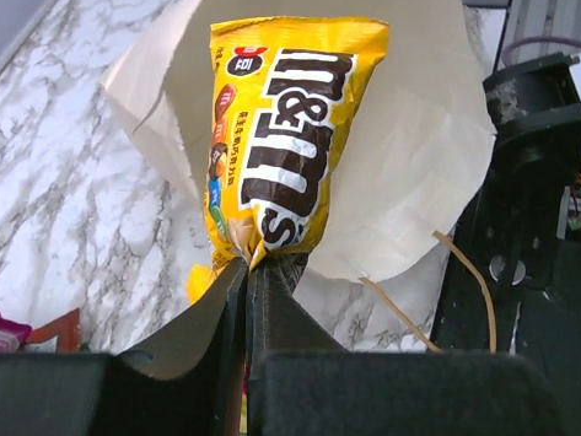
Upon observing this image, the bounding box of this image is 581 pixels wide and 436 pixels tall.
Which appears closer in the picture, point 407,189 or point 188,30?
point 188,30

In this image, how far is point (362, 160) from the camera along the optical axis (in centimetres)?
46.6

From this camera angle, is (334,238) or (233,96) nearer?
(233,96)

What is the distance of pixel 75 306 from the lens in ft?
1.673

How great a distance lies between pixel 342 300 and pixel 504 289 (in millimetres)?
144

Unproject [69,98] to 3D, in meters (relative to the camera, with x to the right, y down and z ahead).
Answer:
(-0.315, -0.170, 0.669)

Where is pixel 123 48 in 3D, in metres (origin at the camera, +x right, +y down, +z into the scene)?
(-0.247, -0.251, 0.696)

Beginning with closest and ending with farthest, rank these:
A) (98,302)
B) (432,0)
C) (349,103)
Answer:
1. (349,103)
2. (432,0)
3. (98,302)

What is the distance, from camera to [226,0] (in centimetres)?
25.4

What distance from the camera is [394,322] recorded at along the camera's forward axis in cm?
44.0

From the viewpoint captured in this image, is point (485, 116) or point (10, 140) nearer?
point (485, 116)

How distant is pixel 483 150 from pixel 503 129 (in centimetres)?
2.1

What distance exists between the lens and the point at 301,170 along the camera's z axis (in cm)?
13.9

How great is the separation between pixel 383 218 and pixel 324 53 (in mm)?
291

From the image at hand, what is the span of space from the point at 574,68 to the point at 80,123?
571mm

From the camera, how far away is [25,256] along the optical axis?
554mm

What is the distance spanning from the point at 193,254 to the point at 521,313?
31.9 centimetres

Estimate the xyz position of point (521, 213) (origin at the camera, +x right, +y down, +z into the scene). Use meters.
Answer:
(0.216, -0.005, 0.455)

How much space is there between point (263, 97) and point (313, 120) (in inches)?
0.73

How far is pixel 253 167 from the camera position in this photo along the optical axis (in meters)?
0.140

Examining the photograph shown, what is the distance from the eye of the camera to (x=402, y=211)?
0.427m

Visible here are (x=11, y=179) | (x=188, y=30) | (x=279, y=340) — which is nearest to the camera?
(x=279, y=340)

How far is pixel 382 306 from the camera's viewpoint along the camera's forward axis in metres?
0.449
